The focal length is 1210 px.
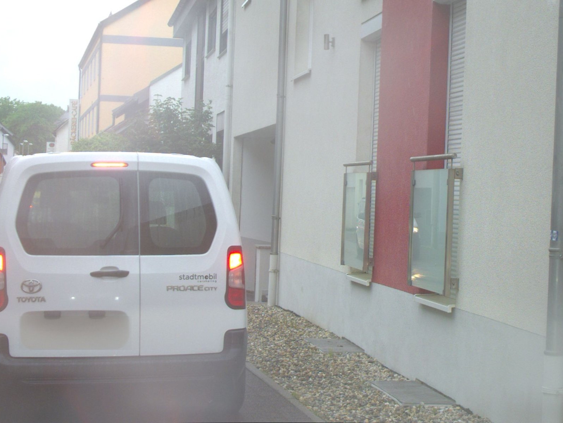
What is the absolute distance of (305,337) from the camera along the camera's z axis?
1295 cm

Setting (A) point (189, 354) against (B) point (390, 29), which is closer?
(A) point (189, 354)

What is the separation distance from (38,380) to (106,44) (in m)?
56.7

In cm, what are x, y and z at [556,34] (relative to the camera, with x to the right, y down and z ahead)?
(167, -107, 736)

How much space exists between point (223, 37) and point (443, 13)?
18.3m

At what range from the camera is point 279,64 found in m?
18.3

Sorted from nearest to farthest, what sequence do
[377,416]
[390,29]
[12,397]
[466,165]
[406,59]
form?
1. [12,397]
2. [377,416]
3. [466,165]
4. [406,59]
5. [390,29]

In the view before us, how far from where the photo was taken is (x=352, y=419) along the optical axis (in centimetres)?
843

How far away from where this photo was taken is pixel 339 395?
9.62 metres

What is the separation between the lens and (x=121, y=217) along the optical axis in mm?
7649

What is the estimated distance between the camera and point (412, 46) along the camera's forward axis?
34.6ft

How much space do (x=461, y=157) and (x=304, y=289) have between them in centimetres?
616

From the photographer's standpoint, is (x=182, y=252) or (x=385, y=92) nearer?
(x=182, y=252)

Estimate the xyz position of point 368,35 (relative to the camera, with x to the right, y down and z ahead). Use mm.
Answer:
(896, -1791, 12355)

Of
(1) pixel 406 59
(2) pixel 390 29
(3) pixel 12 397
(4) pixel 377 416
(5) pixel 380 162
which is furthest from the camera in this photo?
(5) pixel 380 162

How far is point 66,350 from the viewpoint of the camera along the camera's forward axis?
24.7 feet

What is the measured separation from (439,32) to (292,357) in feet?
11.5

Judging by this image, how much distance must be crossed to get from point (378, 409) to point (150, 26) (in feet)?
162

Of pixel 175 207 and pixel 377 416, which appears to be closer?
pixel 175 207

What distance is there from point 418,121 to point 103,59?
55.1 meters

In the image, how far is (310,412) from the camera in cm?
853

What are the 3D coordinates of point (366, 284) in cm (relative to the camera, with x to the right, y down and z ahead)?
(84, 71, 1191)

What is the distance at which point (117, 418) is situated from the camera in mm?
7508
